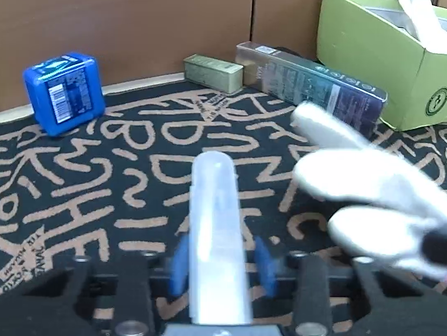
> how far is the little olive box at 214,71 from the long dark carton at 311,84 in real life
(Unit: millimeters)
93 mm
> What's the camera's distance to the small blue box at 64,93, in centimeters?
22.0 cm
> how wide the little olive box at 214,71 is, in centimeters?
3.0 cm
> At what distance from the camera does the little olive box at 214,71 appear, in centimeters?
28.7 cm
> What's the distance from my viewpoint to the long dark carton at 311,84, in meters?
0.257 m
